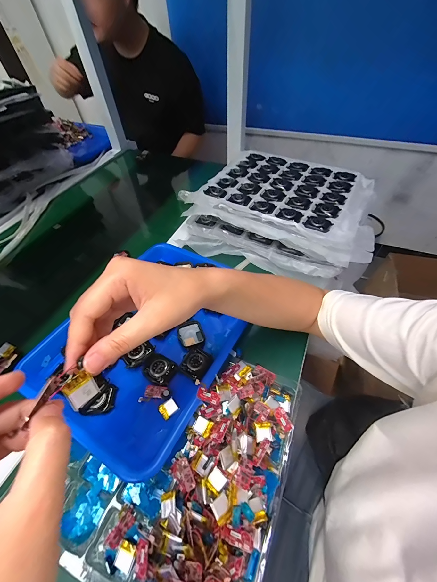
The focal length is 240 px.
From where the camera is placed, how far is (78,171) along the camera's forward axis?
69.9cm

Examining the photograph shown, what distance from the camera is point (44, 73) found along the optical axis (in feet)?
3.83

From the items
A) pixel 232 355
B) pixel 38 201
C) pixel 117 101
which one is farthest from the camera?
pixel 117 101

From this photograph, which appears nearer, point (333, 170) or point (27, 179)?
point (333, 170)

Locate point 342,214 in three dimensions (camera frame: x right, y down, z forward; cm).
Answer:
(22.0, -13.6, 42.7)

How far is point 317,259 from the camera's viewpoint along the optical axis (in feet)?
1.37

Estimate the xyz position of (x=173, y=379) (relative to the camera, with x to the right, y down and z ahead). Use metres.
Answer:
(-0.061, 0.119, 0.323)

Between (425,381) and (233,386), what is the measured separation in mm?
203

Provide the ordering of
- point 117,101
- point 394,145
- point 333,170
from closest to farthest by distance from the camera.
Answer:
point 333,170 → point 394,145 → point 117,101

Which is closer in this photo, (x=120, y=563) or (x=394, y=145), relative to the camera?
(x=120, y=563)

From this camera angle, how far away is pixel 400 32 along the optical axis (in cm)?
24.0

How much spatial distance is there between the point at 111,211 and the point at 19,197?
53.2cm

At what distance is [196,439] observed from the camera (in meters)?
0.29

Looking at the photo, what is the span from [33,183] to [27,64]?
965 millimetres

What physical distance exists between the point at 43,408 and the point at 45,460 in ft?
0.11

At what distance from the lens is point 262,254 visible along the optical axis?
1.524 feet

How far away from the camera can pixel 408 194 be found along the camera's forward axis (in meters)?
0.91

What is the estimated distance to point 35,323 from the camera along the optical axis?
33.74 inches

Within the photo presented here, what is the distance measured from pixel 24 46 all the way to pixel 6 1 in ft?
0.42

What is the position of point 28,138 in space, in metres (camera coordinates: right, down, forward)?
(-0.474, -0.380, 0.600)

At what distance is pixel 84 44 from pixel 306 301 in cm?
85.2

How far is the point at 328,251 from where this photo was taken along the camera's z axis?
1.329ft

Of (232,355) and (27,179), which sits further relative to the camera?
(27,179)
